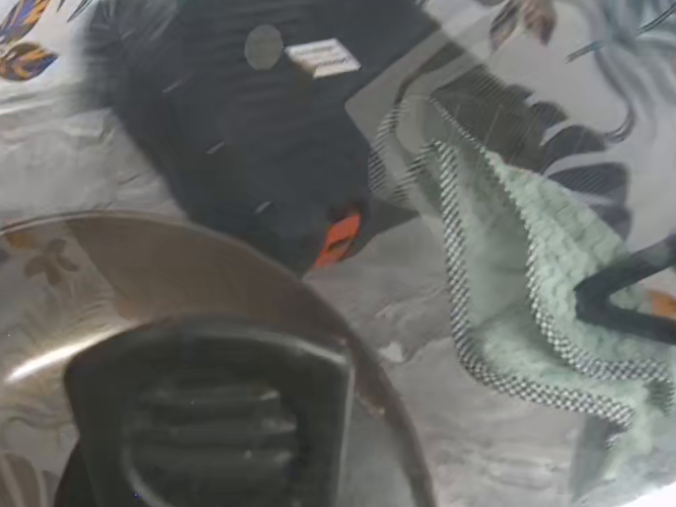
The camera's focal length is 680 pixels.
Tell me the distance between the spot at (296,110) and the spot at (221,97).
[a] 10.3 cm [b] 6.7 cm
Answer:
[b] 6.7 cm
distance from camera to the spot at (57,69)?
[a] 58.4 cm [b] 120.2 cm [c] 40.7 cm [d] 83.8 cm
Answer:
[a] 58.4 cm
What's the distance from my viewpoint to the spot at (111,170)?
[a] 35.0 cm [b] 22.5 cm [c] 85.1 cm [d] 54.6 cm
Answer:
[d] 54.6 cm
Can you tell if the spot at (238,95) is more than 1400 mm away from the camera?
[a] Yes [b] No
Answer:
[b] No
